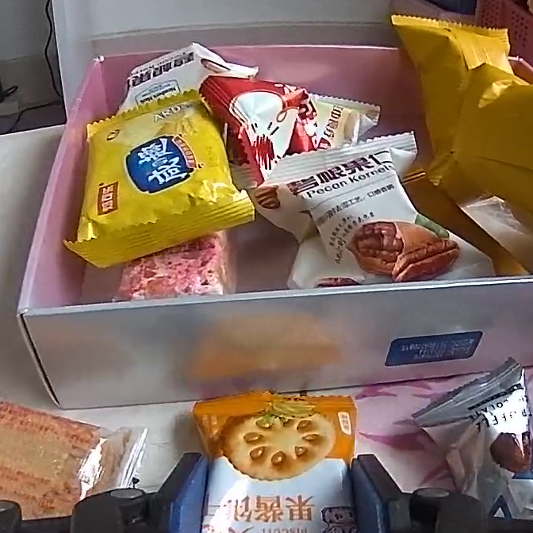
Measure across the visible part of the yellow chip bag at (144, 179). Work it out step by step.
Real size ≈ 5.4 cm
Opposite edges: (82, 201), (225, 153)
Size in pixels = √((225 − 82)² + (201 − 153)²) = 151 px
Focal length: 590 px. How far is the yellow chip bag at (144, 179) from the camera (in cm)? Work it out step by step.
Depth = focal length × real size / size in pixels = 590 × 5.4 / 151 = 21.1 cm
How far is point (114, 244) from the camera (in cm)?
19.3
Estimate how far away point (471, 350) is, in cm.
19.2
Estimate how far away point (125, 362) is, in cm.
17.5
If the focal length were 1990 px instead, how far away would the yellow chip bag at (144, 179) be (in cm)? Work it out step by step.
Depth = focal length × real size / size in pixels = 1990 × 5.4 / 151 = 71.2 cm
